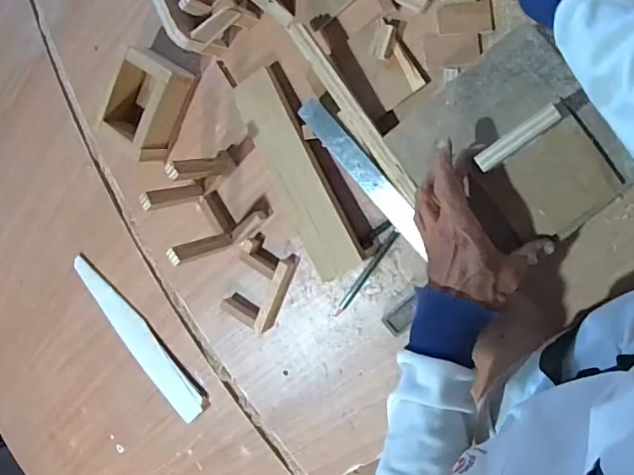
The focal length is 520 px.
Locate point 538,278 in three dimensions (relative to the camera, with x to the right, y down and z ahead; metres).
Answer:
(0.219, 0.041, 0.483)

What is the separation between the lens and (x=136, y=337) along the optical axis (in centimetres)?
74.3

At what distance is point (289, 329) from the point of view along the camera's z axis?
2.050 ft

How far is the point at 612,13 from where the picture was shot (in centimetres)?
28.7

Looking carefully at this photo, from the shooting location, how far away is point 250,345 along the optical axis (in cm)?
65.5

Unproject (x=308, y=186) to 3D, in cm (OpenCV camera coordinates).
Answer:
(-1.0, -5.5, 55.9)

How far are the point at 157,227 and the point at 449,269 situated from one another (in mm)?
435

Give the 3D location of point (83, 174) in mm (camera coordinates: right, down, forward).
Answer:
(-373, -97, 755)

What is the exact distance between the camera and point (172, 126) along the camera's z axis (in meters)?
0.644

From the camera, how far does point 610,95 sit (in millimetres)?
309

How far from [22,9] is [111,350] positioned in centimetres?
64.9

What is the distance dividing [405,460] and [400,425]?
3.6 centimetres

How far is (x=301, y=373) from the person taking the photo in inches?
24.71

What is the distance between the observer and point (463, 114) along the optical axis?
461mm

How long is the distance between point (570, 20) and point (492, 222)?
0.203 metres

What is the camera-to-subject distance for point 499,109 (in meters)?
0.449
